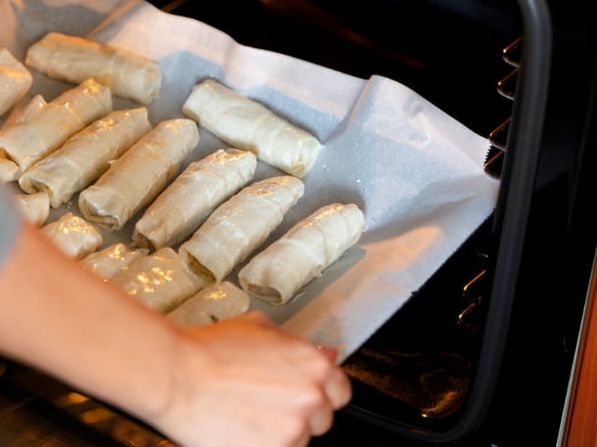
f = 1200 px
Camera-wise, pixel (x=394, y=63) or pixel (x=159, y=285), which is closer?
1. pixel (x=159, y=285) 2. pixel (x=394, y=63)
=> 1
What distance separates the spring roll seen at (x=252, y=127) from the camera?
1. 430 millimeters 2. 843 millimeters
=> 2
Could you estimate how far pixel (x=50, y=294) is from the camera?
1. 543 millimeters 2. 65 millimeters 3. 268 millimeters 4. 132 millimeters
=> 1
In three-dimensional space, how far apart are the spring roll seen at (x=252, y=127) and pixel (x=21, y=328)?
1. 239 millimeters 2. 340 millimeters 3. 483 millimeters 4. 168 millimeters
=> 2
Range to pixel (x=21, y=328)?
1. 842 millimeters 2. 539 millimeters
=> 2
how far between pixel (x=50, y=294) and pixel (x=394, y=63)
1. 508 millimeters 2. 2033 millimeters 3. 1016 millimeters 4. 4068 millimeters
=> 1
